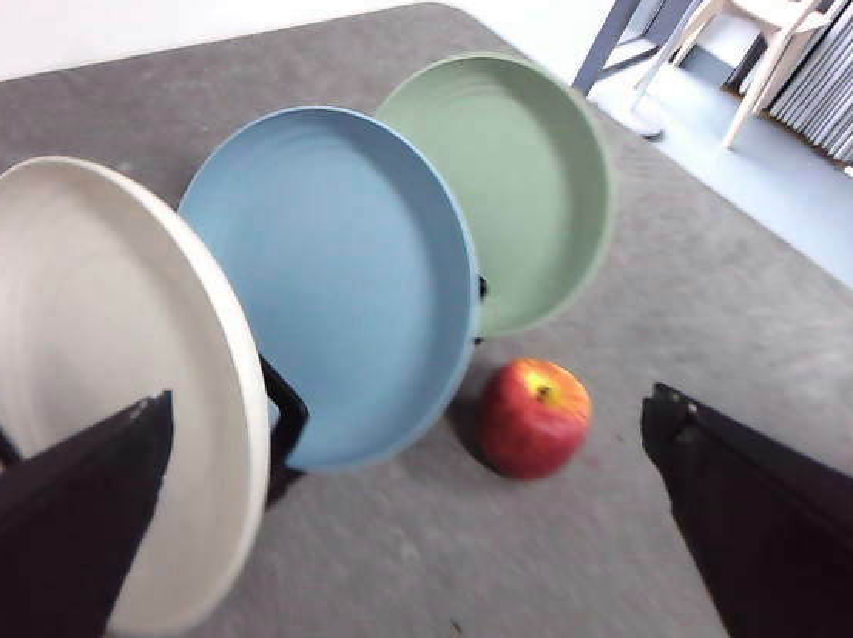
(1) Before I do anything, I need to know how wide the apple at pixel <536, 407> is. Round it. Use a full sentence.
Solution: Measured across, the apple at pixel <536, 407> comes to 3 in.
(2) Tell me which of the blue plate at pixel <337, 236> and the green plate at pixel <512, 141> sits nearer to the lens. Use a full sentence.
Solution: Between the blue plate at pixel <337, 236> and the green plate at pixel <512, 141>, the one closer to the camera is the blue plate.
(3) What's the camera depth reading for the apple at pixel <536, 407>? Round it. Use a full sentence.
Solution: Measured from the camera, the apple at pixel <536, 407> is 17 in away.
